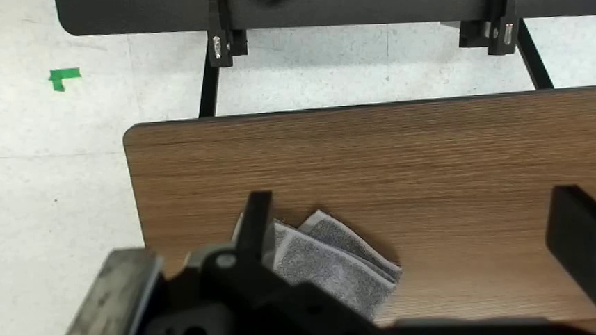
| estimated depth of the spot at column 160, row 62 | 1.2 m |
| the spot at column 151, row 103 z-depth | 1.3 m |
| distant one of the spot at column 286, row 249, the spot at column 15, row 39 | the spot at column 15, row 39 |
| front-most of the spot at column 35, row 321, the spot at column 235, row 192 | the spot at column 235, row 192 |
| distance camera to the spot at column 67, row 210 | 1.4 m |
